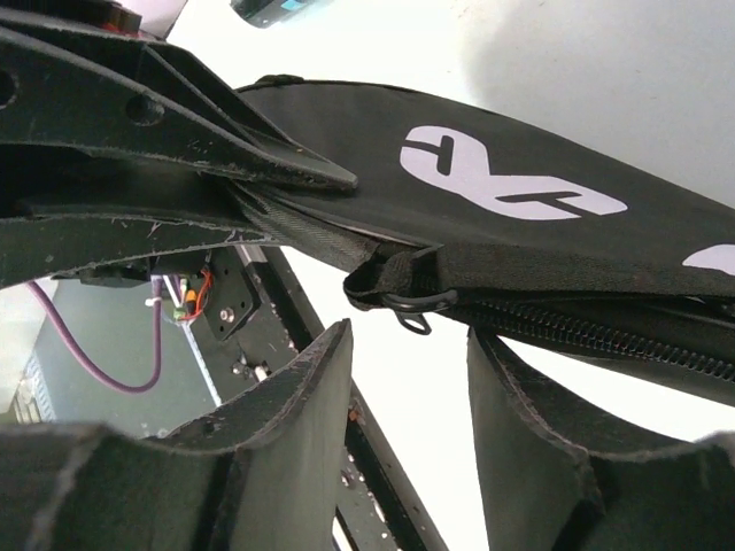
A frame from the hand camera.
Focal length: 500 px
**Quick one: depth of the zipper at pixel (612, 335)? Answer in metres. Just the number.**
0.12

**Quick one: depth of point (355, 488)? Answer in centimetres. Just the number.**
41

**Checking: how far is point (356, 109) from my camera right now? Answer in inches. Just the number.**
9

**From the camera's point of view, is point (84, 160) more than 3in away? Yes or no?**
Yes

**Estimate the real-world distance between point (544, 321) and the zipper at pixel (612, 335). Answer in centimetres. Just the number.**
2

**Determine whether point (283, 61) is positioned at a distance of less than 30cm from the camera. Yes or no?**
No

